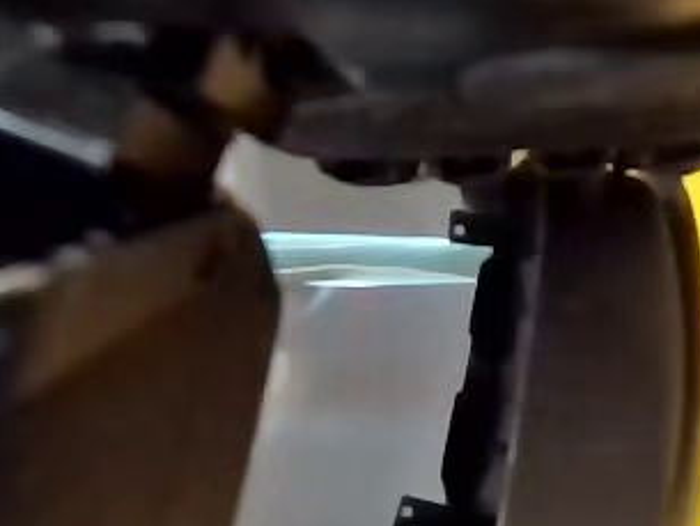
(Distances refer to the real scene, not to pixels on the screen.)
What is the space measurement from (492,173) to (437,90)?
0.287 ft

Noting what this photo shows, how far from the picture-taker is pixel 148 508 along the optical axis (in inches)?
2.65

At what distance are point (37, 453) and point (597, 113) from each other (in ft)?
0.179

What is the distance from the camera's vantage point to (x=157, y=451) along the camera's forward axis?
6.6 cm

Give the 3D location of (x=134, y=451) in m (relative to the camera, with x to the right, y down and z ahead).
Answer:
(-0.018, 0.016, 0.063)

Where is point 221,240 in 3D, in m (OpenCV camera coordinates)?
(-0.011, -0.002, 0.066)

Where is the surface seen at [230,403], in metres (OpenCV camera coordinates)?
(-0.012, 0.014, 0.072)

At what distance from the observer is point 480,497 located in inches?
7.19

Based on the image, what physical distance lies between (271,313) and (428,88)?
2.9 centimetres

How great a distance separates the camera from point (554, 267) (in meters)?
0.151

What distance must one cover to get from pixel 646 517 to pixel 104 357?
13.5 centimetres

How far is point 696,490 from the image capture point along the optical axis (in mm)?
142

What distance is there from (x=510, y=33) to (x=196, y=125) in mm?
28

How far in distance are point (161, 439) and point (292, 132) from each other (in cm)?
3.2

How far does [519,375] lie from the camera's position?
0.510 ft

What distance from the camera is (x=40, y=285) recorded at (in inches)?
2.00

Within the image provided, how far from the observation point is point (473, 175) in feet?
0.413

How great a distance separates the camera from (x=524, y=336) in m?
0.153
